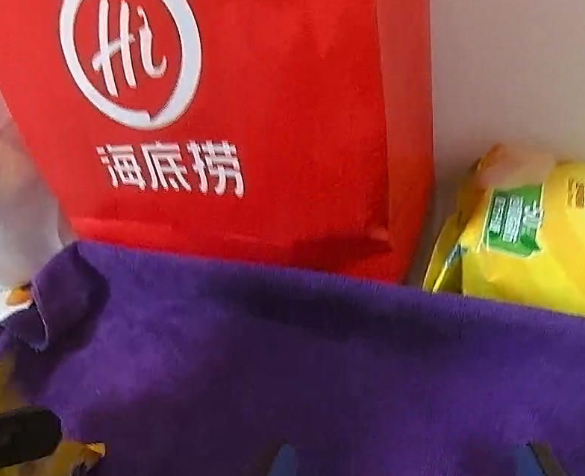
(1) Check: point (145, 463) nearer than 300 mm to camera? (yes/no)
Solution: Yes
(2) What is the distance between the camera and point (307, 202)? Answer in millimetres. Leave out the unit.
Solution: 196
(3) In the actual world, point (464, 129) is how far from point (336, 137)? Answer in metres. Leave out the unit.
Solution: 0.131
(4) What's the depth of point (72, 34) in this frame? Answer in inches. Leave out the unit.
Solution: 7.2
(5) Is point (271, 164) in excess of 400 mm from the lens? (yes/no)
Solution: No
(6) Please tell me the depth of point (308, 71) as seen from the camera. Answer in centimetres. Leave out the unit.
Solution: 15.4
